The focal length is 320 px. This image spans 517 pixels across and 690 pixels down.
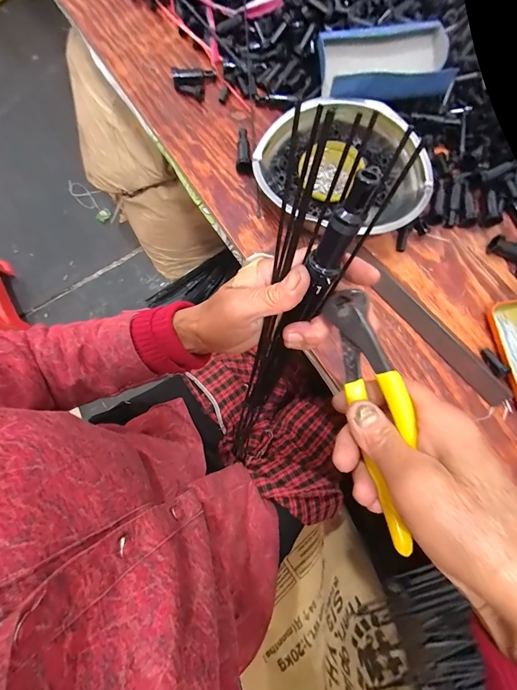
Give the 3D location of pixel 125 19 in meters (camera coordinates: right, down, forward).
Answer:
(-0.226, -0.554, 0.551)

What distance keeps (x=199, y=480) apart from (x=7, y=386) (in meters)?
0.227

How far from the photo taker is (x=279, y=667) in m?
0.703

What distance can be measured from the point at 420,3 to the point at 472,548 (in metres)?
0.723

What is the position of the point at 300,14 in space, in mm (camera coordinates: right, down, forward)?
(62, -486, 476)

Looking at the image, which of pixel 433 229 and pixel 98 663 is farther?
pixel 433 229

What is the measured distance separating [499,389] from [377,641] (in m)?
0.413

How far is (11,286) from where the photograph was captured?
1283 millimetres

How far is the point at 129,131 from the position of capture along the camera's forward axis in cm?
80.6

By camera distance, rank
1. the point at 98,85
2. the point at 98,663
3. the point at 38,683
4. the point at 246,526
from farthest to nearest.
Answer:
the point at 98,85 > the point at 246,526 > the point at 98,663 > the point at 38,683

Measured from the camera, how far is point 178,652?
0.549 ft

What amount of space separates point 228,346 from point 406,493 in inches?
6.47

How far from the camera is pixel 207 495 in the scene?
38.8 cm

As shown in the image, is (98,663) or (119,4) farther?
(119,4)

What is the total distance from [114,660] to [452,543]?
0.170m

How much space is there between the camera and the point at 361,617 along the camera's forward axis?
0.524m

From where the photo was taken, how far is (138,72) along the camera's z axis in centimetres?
52.5

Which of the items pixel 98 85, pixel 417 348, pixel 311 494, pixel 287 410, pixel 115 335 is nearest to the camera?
pixel 115 335

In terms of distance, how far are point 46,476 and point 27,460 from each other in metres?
0.014

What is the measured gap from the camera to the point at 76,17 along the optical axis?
1.835 feet

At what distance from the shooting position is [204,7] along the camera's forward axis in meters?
0.517

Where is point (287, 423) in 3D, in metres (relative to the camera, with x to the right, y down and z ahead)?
(0.055, 0.149, 0.617)

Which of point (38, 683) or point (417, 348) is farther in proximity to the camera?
point (417, 348)
